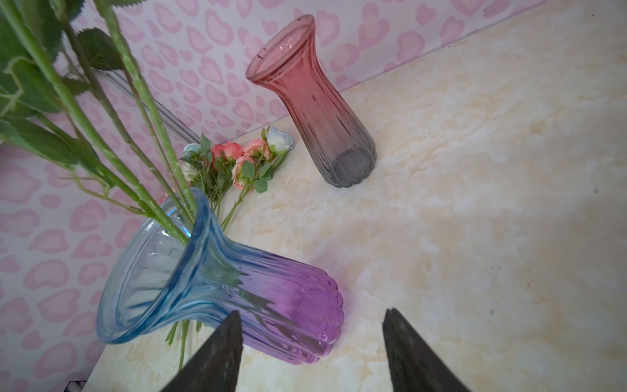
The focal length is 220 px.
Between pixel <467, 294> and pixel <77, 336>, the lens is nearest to pixel <467, 294>.
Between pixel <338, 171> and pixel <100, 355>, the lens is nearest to pixel <338, 171>.
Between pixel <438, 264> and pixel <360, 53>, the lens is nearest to pixel <438, 264>.
